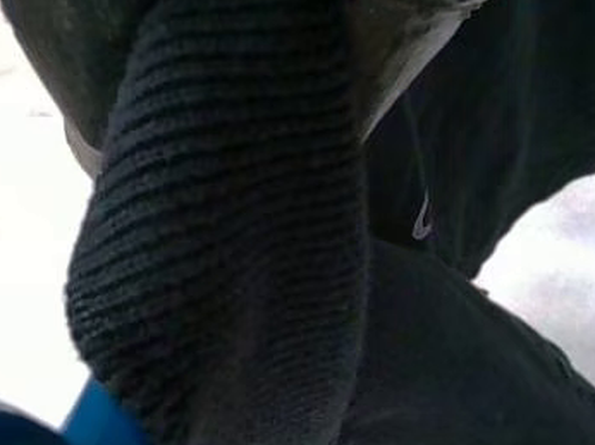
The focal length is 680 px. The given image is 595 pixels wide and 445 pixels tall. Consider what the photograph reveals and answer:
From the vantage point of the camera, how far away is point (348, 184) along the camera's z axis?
0.225 ft

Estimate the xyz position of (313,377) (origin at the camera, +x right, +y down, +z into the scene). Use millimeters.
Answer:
(2, 18, 80)

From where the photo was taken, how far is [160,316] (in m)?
0.066

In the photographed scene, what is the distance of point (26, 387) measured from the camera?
93.0 cm

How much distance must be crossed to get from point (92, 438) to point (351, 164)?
0.039 m

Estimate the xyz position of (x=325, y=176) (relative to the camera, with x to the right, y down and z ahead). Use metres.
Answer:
(0.003, -0.004, 0.067)

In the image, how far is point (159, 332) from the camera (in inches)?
2.65

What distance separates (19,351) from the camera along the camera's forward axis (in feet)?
3.106

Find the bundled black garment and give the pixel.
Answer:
(324, 286)

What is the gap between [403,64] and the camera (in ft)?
0.240

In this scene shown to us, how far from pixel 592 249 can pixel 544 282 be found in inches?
2.11

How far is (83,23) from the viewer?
2.49 inches

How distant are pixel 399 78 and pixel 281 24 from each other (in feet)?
0.065

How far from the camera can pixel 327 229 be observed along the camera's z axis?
0.228ft
